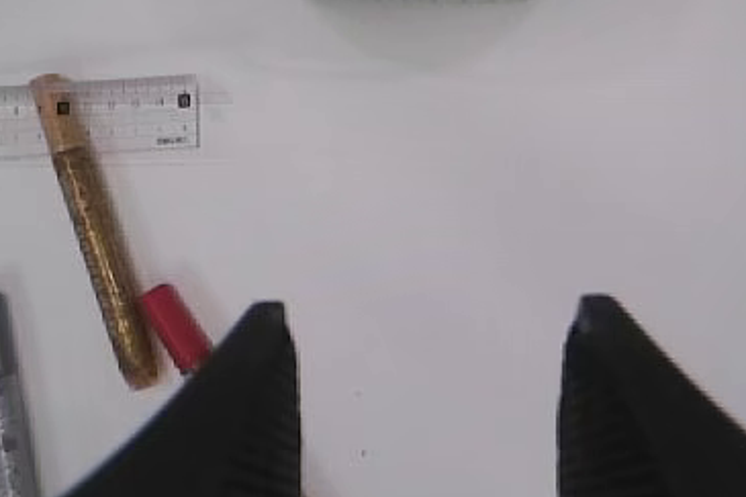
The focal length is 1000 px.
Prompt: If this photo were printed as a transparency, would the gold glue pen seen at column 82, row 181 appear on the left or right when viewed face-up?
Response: left

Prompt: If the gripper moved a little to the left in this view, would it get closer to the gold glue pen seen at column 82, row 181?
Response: yes

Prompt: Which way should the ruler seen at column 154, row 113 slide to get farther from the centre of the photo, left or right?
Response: left

